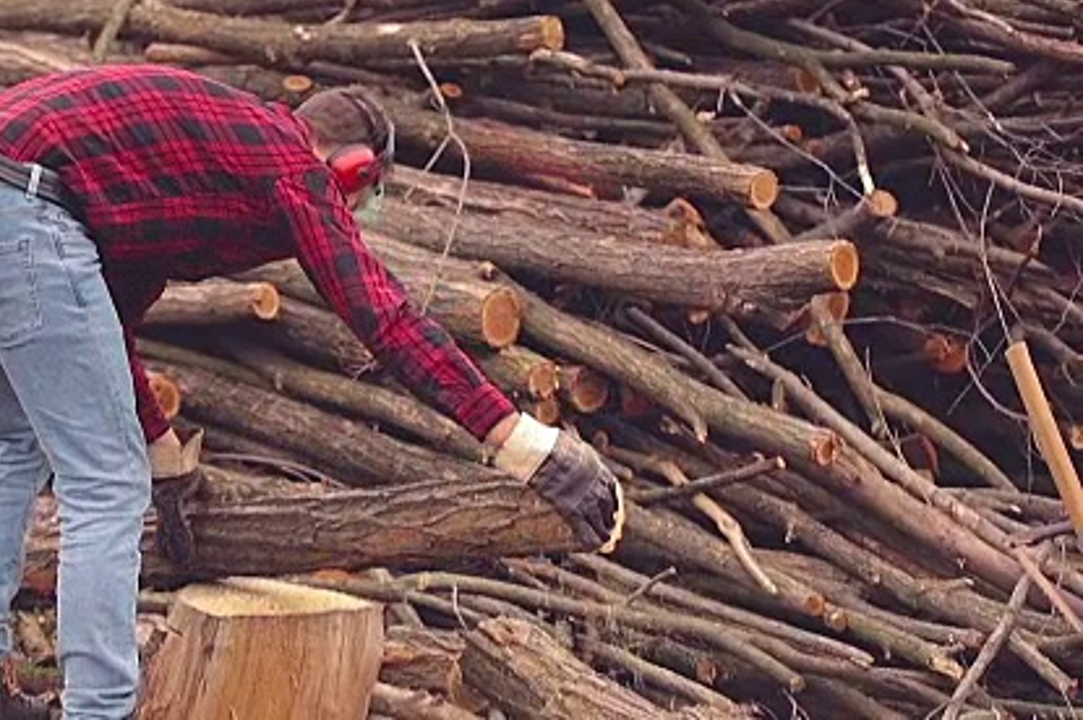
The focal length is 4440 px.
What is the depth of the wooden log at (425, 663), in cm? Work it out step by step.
Edges: (381, 660), (459, 659)
Actual size ≈ 19.1 cm
Apparent size = √((459 - 381)² + (660 - 659)²) = 78 px
Distance = focal length × actual size / apparent size = 4440 × 19.1 / 78 = 1087.2 cm
